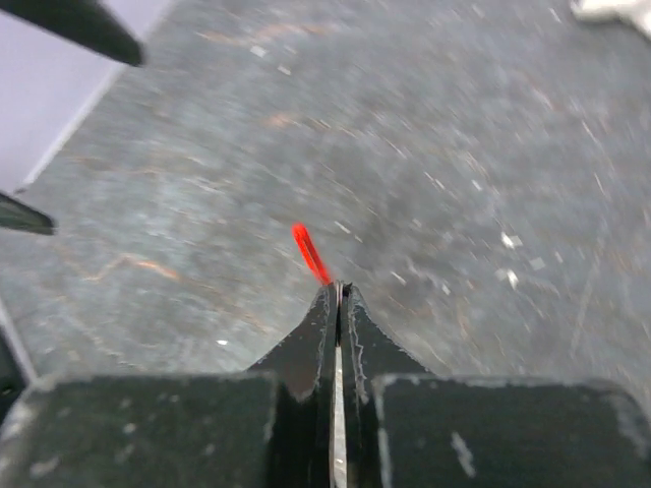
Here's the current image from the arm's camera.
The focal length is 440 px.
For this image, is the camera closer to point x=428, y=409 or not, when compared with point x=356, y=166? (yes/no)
Yes
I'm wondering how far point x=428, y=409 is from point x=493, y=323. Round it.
0.26 metres
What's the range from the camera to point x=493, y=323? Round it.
0.27 metres
